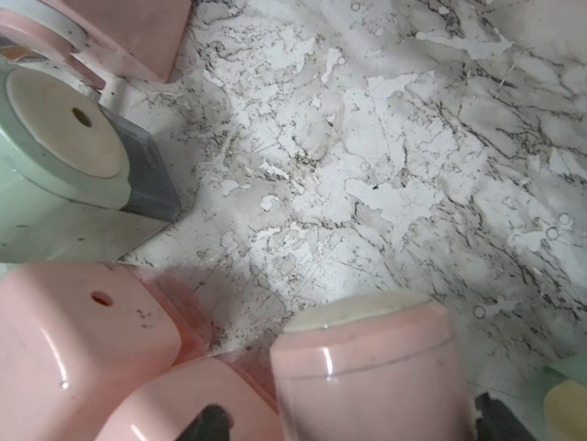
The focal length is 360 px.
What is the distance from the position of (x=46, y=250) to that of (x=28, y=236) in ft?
0.051

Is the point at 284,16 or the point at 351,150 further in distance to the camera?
the point at 284,16

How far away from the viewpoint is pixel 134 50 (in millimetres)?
202

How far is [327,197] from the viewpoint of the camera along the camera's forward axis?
7.54 inches

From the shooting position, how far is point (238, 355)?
0.183 metres

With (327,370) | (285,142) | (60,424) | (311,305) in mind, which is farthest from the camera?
(285,142)

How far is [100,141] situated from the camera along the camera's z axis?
173 mm

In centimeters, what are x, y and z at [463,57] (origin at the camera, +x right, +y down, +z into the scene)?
(9.0, -8.0, 17.9)

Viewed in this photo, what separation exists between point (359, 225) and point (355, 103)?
0.063 metres

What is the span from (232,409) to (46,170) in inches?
4.12

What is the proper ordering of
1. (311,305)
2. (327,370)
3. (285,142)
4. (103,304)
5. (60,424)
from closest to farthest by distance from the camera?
(327,370), (60,424), (103,304), (311,305), (285,142)

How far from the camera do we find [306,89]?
0.680 ft

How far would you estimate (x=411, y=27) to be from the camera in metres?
0.192

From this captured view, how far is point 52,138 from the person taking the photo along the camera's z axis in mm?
154

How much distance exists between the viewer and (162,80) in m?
0.232

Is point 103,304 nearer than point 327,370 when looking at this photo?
No

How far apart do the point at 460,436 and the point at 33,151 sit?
16.2cm

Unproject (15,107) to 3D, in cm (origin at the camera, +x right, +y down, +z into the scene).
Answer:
(-9.7, -3.8, 14.8)

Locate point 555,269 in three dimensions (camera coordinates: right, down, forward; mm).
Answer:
(119, 21, 148)

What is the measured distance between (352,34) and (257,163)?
0.086m

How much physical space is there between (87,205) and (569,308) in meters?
0.210

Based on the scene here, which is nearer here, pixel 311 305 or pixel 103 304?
pixel 103 304

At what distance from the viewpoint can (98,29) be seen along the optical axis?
18.0 centimetres
